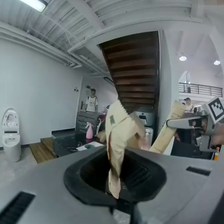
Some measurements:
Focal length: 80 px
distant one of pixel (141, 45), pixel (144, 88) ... pixel (144, 88)
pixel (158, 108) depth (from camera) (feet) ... 8.6
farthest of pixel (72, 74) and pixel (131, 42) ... pixel (72, 74)
